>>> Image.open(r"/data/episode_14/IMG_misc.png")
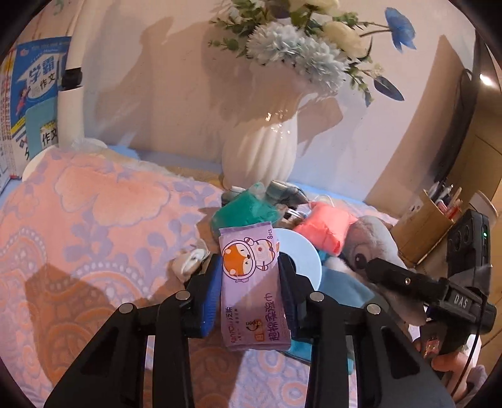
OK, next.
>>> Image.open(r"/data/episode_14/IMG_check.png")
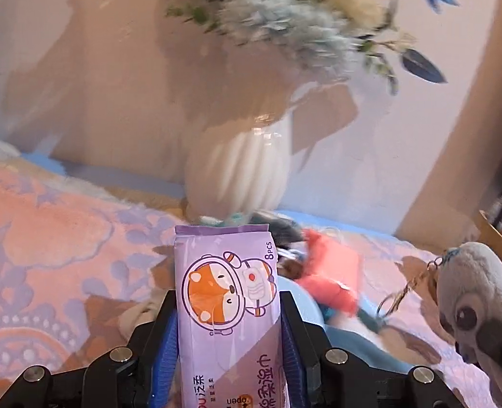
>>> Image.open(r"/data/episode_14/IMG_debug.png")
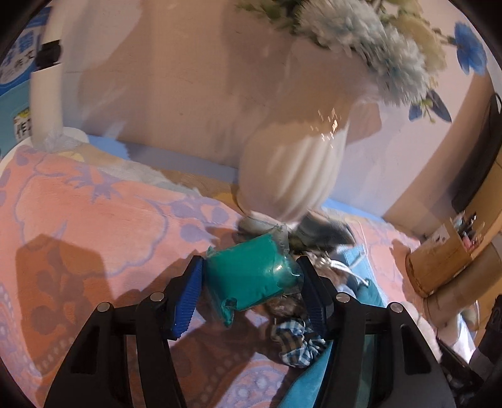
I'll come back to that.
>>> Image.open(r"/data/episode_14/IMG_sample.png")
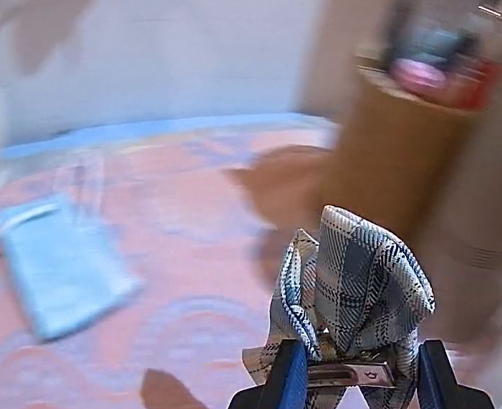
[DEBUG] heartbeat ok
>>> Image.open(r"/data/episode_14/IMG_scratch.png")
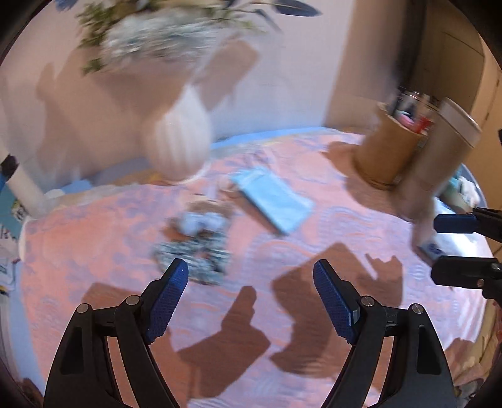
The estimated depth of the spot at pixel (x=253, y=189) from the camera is twenty-four centimetres.
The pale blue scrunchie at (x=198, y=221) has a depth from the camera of twenty-two centimetres.
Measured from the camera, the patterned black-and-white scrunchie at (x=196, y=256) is twenty-one centimetres away.
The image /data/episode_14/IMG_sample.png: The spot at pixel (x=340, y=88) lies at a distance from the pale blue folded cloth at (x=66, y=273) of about thirty-two centimetres.
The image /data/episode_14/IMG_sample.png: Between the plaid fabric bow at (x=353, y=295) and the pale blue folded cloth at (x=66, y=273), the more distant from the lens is the pale blue folded cloth.
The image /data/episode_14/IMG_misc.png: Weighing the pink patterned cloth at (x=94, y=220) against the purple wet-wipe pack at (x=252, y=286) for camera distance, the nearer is the purple wet-wipe pack.
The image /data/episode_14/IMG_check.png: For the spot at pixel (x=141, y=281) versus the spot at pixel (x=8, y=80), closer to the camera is the spot at pixel (x=141, y=281).
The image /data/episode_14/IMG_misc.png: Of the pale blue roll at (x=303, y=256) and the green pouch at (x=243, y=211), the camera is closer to the pale blue roll.
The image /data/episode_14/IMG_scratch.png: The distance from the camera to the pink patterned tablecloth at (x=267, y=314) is seventeen centimetres.
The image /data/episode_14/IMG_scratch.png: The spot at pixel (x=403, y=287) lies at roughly eighteen centimetres from the camera.
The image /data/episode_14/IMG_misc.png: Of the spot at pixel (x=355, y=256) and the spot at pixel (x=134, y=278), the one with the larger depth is the spot at pixel (x=355, y=256).
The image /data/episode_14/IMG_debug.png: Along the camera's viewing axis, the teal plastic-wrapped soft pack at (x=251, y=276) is ten centimetres out.
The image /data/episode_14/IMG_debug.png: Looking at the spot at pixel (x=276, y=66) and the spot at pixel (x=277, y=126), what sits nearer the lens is the spot at pixel (x=277, y=126).
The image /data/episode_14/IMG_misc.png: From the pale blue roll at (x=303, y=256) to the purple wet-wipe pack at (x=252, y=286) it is five centimetres.
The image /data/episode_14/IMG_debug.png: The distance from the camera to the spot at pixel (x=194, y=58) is sixteen centimetres.
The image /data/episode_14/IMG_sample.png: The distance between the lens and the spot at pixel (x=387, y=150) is twenty-four centimetres.
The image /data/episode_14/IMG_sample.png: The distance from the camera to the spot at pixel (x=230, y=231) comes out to twenty-nine centimetres.
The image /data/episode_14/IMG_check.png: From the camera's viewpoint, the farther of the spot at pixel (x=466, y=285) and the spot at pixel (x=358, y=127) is the spot at pixel (x=358, y=127).
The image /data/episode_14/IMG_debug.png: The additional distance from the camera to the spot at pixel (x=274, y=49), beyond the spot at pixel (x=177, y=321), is nine centimetres.
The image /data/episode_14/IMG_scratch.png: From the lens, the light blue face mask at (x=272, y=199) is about twenty-four centimetres away.
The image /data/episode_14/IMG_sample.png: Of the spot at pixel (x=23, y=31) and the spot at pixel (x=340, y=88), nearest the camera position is the spot at pixel (x=23, y=31).
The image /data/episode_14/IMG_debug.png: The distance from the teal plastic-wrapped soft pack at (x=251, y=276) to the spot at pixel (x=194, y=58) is twenty-two centimetres.
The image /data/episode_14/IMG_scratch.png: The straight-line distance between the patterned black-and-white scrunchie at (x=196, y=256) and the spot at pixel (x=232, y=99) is twenty-four centimetres.
